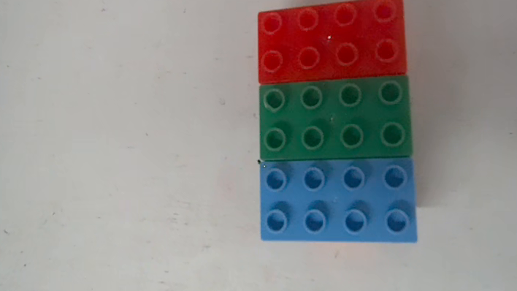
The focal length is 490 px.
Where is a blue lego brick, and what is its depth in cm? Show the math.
Position in the image: (345, 202)
Edge pixels: (261, 203), (415, 200)
Size in pixels = sqrt((415 - 261)^2 + (203 - 200)^2) = 154 px
Real size: about 6.2 cm
Distance = focal length * real size / size in pixels = 490 * 6.2 / 154 = 19.7 cm
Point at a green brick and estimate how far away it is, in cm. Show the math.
Position in the image: (320, 119)
Edge pixels: (260, 122), (409, 116)
Size in pixels = sqrt((409 - 260)^2 + (122 - 116)^2) = 149 px
Real size: about 6.2 cm
Distance = focal length * real size / size in pixels = 490 * 6.2 / 149 = 20.4 cm
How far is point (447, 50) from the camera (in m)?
0.238
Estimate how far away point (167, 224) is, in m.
0.260
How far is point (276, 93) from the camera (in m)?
0.215
